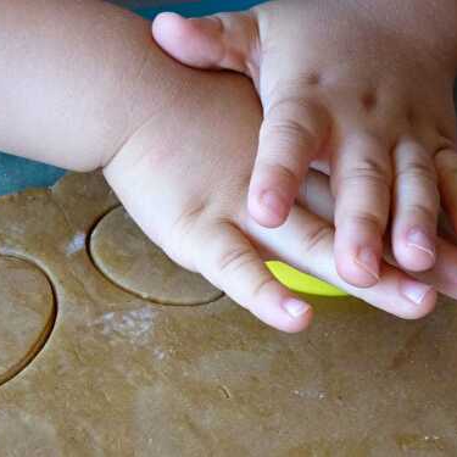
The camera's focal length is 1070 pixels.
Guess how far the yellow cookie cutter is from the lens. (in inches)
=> around 12.9 in
